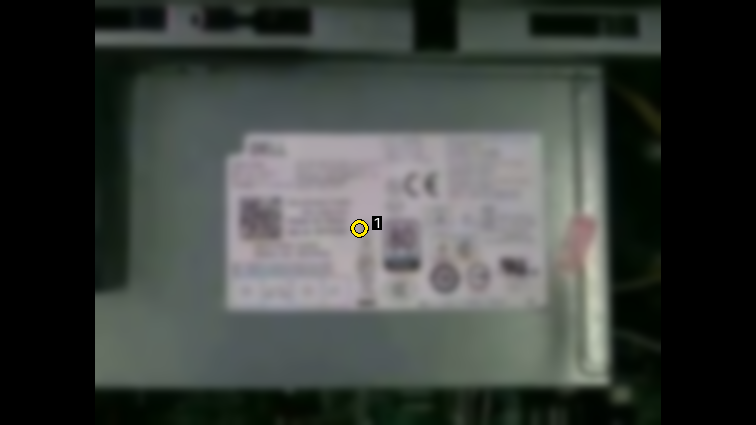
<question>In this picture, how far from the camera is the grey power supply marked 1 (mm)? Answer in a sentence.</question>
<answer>Relative to the camera, the grey power supply marked 1 sits at a depth of 184 millimeters.</answer>
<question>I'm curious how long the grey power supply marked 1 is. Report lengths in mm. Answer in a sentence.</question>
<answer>The true length of the grey power supply marked 1, not its pixel size, is 116 millimeters.</answer>
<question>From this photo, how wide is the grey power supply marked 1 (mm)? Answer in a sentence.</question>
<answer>In reality, the grey power supply marked 1 is 78 millimeters wide.</answer>
